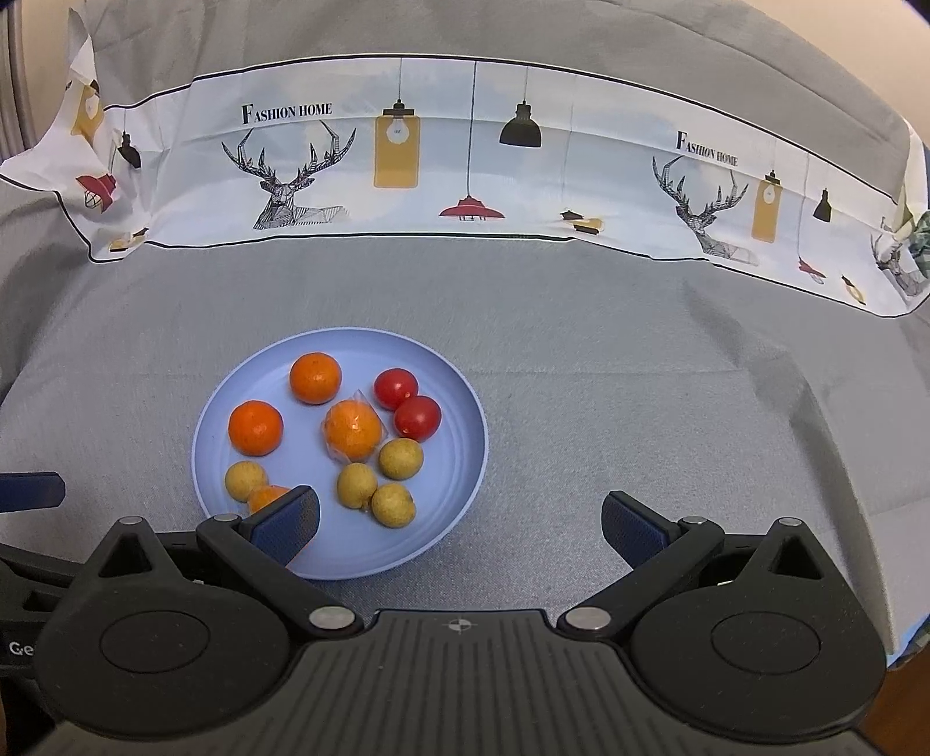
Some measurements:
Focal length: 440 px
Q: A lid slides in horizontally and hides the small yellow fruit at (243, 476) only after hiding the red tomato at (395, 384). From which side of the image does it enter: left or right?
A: Right.
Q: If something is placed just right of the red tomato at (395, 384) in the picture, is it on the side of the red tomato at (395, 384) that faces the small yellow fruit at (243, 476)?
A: No.
